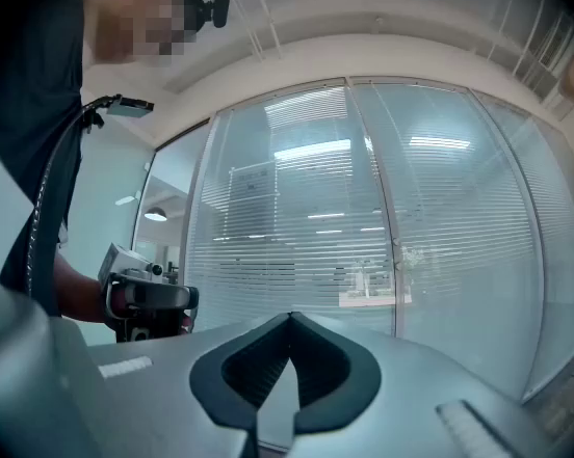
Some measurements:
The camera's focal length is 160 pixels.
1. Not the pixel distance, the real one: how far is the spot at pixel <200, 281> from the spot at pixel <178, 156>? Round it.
126 cm
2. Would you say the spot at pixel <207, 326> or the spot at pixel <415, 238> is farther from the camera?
the spot at pixel <207, 326>
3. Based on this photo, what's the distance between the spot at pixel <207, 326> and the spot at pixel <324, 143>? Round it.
117 cm
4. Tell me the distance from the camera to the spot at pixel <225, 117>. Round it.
113 cm
